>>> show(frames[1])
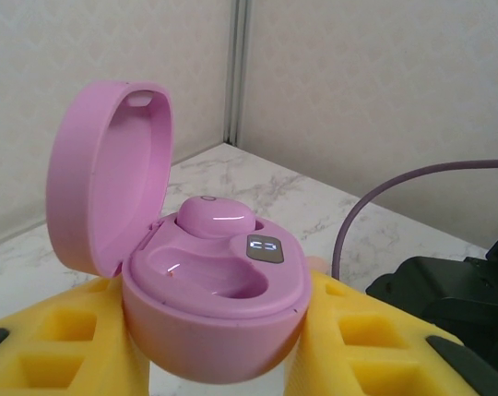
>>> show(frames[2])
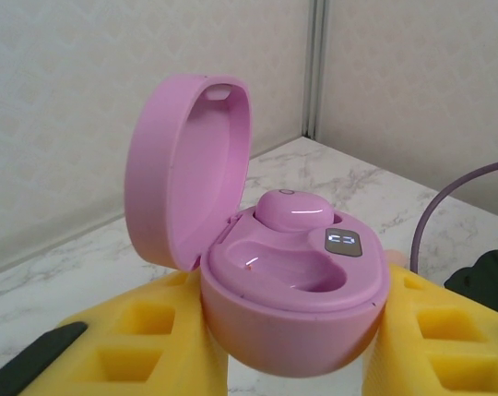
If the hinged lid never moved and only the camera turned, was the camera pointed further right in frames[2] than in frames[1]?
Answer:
no
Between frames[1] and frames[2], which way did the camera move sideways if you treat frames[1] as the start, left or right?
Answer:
left
